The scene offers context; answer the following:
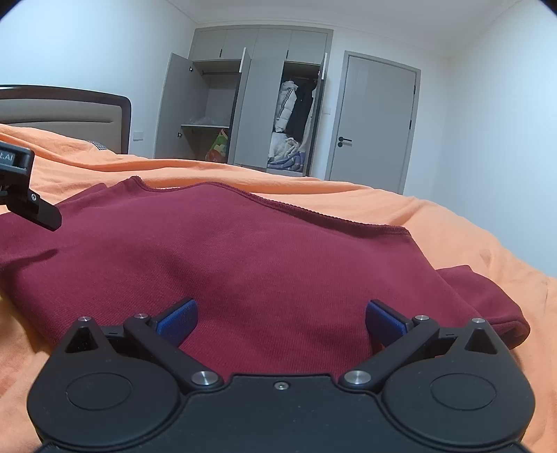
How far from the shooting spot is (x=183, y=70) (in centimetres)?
260.1

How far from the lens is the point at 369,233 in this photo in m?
0.284

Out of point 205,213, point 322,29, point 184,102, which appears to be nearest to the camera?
point 205,213

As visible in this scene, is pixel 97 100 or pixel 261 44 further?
pixel 261 44

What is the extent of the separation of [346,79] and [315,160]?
3.399 ft

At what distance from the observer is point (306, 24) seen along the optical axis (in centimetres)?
228.5

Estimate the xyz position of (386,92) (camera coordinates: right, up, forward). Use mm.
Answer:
(1167, 1672, 2430)

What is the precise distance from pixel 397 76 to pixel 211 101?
8.458 feet

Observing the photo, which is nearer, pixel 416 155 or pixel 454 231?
pixel 454 231

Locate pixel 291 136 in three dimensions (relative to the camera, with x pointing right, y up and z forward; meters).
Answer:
(0.099, 1.198, 2.832)

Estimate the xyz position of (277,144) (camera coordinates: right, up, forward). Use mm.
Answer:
(-69, 1113, 2852)

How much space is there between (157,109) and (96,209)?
2937 mm

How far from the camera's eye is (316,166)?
2842mm

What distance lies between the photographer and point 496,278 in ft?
0.819

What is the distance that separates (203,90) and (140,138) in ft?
4.558

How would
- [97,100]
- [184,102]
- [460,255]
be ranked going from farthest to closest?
[184,102] → [97,100] → [460,255]

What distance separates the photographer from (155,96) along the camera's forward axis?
2.333 meters

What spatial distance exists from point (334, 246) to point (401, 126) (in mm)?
2951

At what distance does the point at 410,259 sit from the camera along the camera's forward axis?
229 millimetres

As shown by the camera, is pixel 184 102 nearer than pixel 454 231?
No

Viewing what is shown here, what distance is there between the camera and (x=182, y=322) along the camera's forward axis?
0.099 metres

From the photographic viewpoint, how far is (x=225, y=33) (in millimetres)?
2438

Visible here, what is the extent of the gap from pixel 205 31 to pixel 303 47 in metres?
1.336
